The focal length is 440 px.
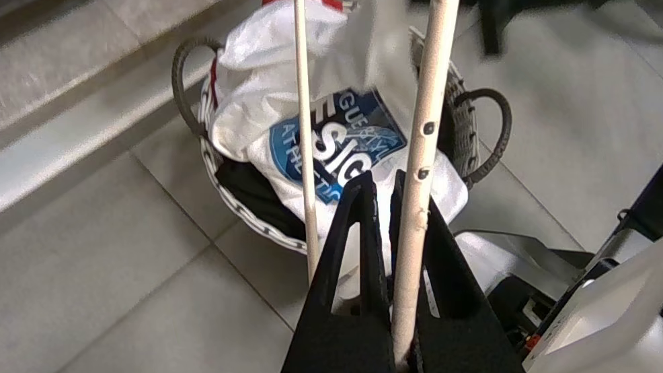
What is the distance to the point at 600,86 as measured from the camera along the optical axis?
45.32 inches

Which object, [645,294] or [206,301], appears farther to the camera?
[206,301]

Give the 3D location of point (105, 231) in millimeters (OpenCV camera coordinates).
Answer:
(-404, 80, 793)

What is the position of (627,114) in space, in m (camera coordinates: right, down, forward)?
(0.795, -0.192, 1.149)

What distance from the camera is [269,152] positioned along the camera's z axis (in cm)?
49.6

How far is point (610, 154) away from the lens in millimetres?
1102

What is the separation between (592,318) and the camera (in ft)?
1.333

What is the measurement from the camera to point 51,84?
58.1cm

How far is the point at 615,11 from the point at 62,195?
1.455 m

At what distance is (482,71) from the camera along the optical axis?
1.068 m

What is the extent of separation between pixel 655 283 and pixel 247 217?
1.328 ft

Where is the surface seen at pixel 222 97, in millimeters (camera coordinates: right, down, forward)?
(-124, -102, 512)

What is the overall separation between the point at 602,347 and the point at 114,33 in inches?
26.20

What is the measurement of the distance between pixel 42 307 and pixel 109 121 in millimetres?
333

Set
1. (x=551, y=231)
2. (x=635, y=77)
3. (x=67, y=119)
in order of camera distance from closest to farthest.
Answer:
(x=67, y=119) → (x=551, y=231) → (x=635, y=77)

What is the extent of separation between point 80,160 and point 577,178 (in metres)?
1.075

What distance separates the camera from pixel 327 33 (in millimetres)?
505

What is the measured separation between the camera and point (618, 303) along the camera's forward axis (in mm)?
366

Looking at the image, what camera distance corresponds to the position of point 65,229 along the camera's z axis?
2.556 ft

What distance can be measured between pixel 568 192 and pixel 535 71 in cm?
32.0

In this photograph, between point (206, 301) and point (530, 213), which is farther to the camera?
point (530, 213)

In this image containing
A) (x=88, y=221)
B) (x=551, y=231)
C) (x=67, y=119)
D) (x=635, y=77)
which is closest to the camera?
(x=67, y=119)

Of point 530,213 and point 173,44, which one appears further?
point 530,213
